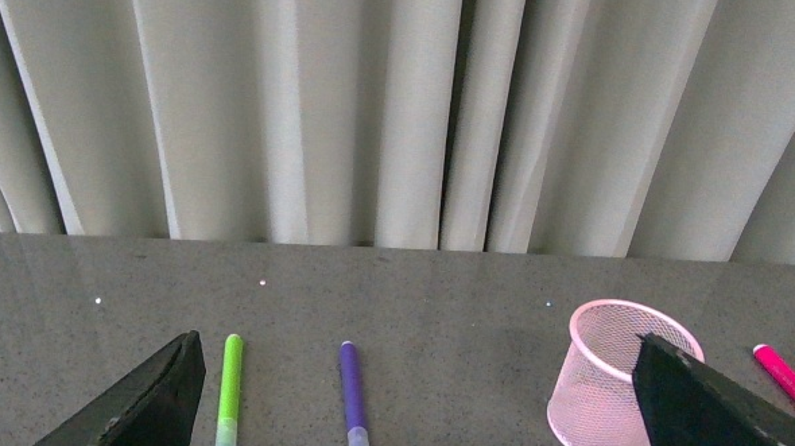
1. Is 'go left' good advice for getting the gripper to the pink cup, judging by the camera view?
No
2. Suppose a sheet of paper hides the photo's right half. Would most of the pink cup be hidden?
Yes
